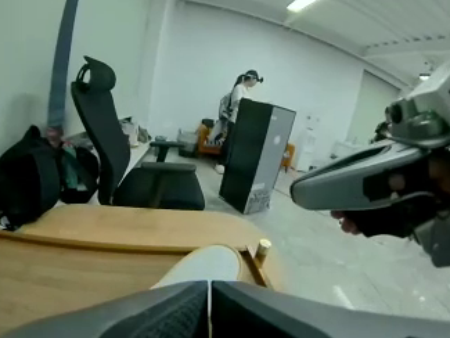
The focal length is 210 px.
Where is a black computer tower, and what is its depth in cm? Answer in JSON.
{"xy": [252, 159], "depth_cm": 188.8}
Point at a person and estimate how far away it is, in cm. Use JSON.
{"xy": [245, 90], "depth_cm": 289.3}
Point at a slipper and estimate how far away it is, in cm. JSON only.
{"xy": [211, 265], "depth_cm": 36.1}
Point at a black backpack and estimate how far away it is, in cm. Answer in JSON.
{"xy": [31, 182], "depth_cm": 67.7}
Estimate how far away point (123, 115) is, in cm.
235.5
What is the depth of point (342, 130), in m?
4.172
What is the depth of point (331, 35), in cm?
332.5
